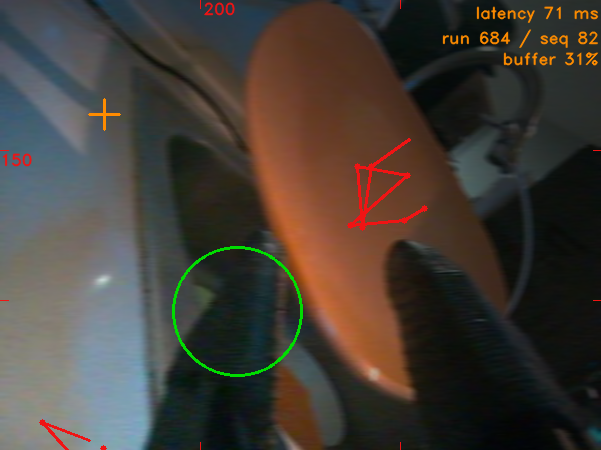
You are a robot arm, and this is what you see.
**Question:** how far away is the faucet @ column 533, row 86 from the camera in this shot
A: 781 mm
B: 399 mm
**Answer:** B

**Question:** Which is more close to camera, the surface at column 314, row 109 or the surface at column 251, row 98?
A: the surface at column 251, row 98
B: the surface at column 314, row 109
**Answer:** A

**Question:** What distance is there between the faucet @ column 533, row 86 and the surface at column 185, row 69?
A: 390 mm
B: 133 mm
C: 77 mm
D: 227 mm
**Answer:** A

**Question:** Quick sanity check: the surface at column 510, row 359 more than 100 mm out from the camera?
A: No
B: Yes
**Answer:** A

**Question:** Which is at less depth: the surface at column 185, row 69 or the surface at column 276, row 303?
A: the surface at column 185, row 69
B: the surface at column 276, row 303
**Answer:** B

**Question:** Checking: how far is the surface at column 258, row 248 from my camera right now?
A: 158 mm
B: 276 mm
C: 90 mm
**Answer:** C

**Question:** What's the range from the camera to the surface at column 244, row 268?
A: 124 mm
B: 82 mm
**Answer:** B

